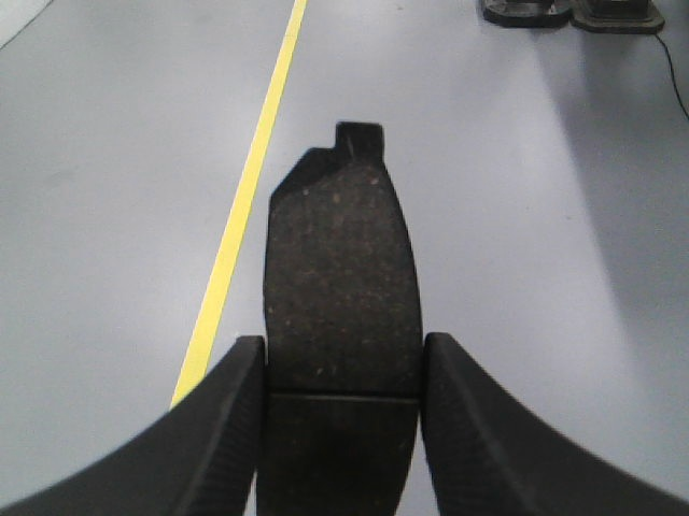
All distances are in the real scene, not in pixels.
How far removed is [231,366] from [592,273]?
4.811 ft

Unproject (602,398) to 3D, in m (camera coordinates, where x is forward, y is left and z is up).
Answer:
(0.986, -0.473, -0.291)

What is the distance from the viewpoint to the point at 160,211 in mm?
1577

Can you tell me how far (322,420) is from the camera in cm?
10.9

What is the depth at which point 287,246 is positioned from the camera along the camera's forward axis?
0.366ft

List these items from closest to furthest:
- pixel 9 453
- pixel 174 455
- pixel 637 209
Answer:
pixel 174 455, pixel 9 453, pixel 637 209

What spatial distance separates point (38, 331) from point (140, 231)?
1.472ft

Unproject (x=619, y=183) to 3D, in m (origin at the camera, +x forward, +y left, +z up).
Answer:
(1.721, -0.882, 0.184)

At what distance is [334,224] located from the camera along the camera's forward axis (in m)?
0.11

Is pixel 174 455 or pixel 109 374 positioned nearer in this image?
pixel 174 455

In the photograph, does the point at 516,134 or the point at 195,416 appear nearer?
the point at 195,416

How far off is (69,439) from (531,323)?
36.70 inches

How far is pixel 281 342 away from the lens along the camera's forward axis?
4.26 inches

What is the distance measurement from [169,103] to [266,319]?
226.5 cm

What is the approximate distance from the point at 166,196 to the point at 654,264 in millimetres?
1364

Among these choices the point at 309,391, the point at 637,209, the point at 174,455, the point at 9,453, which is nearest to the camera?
the point at 174,455

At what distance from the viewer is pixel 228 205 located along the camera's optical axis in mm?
1625

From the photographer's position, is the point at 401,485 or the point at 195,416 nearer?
the point at 195,416

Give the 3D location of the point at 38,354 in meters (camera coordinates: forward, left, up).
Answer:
(1.035, 0.590, -0.220)

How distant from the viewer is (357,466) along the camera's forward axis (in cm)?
11.2

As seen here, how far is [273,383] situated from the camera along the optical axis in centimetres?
10.8

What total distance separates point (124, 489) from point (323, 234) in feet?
0.19

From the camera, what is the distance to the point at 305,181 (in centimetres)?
12.6
